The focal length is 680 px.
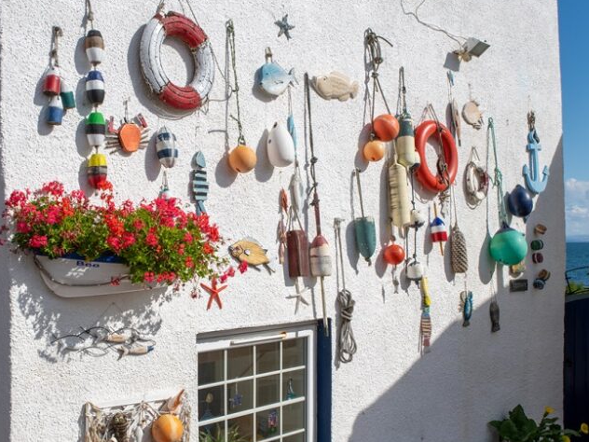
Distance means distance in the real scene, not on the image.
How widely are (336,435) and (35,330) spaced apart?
2515 mm

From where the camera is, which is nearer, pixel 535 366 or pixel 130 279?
pixel 130 279

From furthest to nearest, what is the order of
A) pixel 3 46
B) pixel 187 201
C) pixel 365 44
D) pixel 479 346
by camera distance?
pixel 479 346
pixel 365 44
pixel 187 201
pixel 3 46

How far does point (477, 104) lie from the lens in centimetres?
679

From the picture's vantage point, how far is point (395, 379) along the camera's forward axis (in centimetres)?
560

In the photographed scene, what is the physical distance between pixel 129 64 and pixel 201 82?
0.49 meters

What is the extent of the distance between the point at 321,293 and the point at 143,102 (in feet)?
6.31

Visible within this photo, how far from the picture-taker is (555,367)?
783cm

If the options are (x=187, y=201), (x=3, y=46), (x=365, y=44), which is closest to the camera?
(x=3, y=46)

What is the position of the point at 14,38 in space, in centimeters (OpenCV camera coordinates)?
(-145, -94, 345)

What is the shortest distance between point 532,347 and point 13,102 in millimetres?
6052

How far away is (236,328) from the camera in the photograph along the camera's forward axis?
175 inches

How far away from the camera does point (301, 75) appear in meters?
4.98

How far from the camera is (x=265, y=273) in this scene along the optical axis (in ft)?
15.0

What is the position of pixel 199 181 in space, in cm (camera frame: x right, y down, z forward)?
(-59, -25, 418)

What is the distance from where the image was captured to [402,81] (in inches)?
232

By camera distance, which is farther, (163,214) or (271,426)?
(271,426)

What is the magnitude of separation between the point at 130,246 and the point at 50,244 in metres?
0.39

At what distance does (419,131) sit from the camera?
587cm

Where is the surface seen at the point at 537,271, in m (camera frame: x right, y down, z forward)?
(2.64, 0.56, 7.61)

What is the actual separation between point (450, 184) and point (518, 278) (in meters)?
1.69

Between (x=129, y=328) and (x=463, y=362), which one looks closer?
(x=129, y=328)

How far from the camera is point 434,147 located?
6234 millimetres
